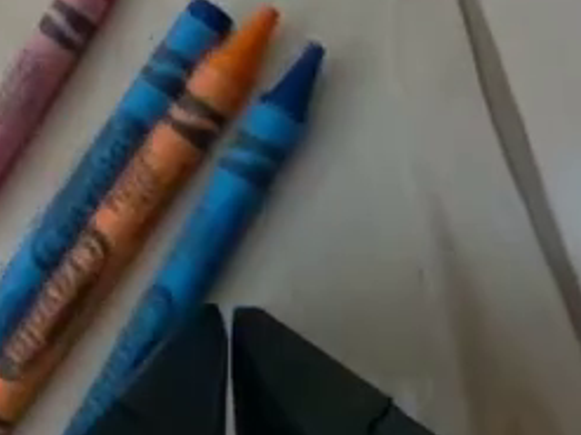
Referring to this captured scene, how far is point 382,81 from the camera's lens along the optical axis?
4.61 inches

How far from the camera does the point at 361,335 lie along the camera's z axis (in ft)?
0.369

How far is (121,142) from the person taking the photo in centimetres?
11.9

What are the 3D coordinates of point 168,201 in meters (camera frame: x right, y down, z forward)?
(-0.019, -0.003, 0.118)

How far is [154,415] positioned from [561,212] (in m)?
0.064

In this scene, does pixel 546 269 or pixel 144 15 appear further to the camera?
pixel 144 15

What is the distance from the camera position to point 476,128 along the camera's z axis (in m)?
0.113

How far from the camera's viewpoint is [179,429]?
6.8 centimetres

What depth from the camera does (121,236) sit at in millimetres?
116

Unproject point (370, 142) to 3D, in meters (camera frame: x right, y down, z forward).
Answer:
(0.011, -0.011, 0.116)

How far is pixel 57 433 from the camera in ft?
0.398

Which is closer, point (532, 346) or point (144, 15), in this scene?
point (532, 346)

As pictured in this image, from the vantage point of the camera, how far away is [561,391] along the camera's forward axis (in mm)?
105

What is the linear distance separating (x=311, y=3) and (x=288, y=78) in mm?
15

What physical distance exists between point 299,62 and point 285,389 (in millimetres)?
54

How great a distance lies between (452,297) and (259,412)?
0.119 ft

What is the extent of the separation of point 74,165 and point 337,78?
0.047 metres

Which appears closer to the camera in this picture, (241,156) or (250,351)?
(250,351)

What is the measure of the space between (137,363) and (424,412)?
1.64 inches

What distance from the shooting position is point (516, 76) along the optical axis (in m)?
0.112

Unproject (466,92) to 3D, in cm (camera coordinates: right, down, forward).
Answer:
(2.4, -1.8, 11.4)
